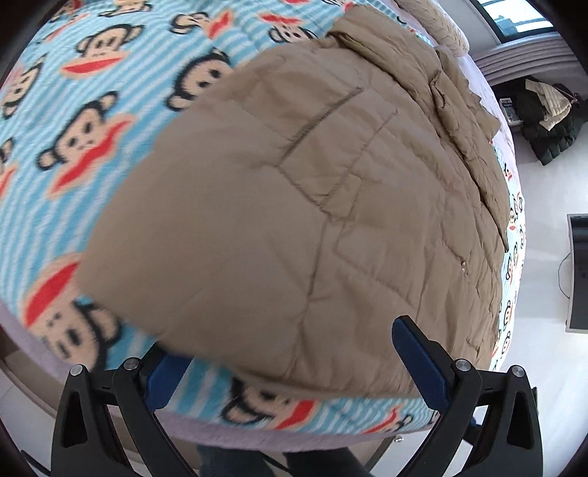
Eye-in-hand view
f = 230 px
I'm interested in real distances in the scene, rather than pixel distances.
| point (202, 221) → point (135, 106) length | 10.3 cm |
| dist point (409, 76) to point (470, 168) | 16.9 cm |
| z offset point (470, 168) from point (409, 76) | 6.4 cm |
| farther target (point (412, 421), point (135, 106)) | point (412, 421) |
| point (155, 248) range from camera | 10.5 cm |
| depth reading for point (258, 384) | 11.8 cm |
| camera range to point (202, 221) | 11.7 cm |
| distance point (155, 248) to point (412, 421) | 30.5 cm |
